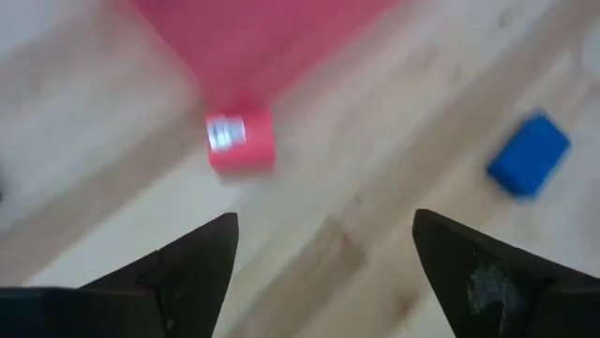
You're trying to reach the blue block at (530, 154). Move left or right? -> Looks like right.
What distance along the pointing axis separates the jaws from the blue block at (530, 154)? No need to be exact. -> Something like 5 in.
